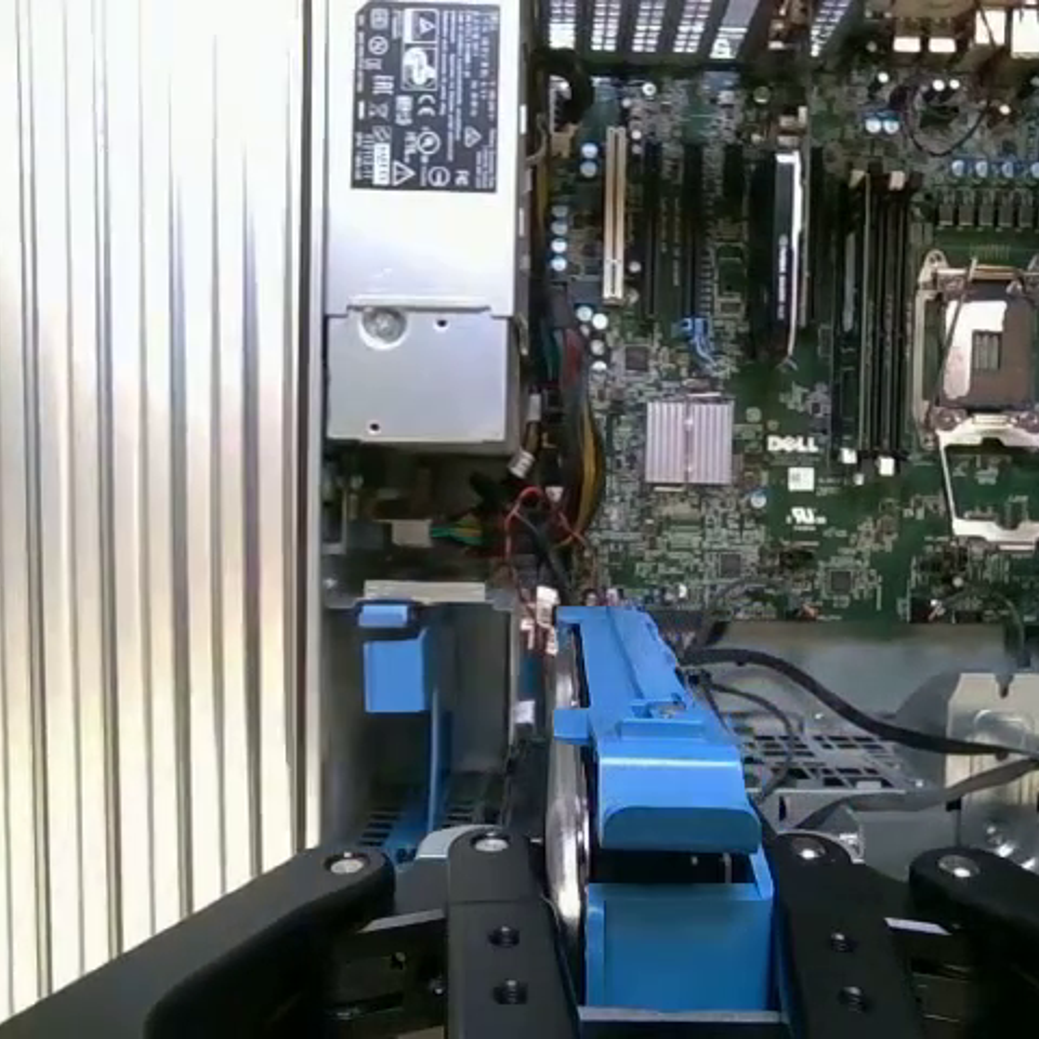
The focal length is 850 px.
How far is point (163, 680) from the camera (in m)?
0.470
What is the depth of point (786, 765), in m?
0.399
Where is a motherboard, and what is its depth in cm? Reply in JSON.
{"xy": [853, 286], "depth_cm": 43.3}
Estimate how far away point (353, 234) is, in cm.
29.3
